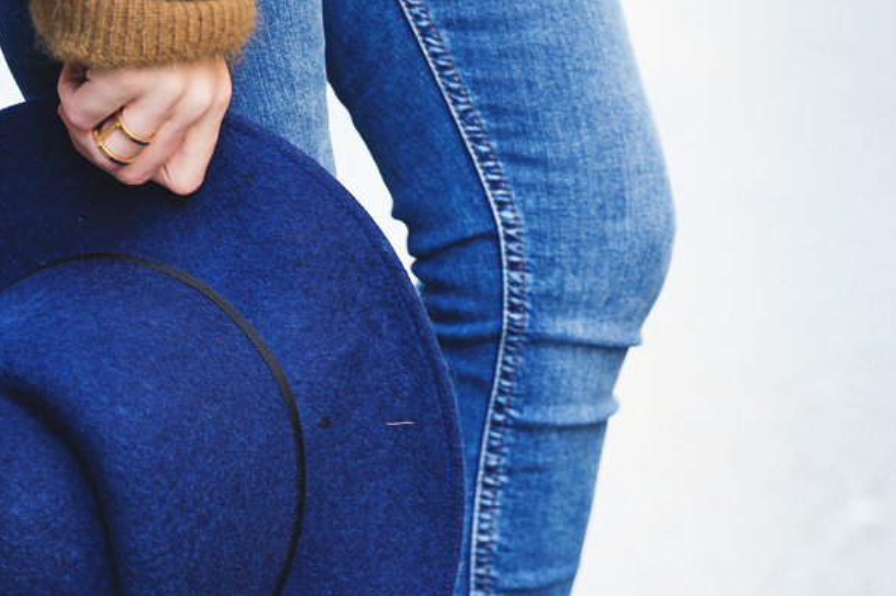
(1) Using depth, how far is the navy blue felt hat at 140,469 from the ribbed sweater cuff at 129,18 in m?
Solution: 0.19
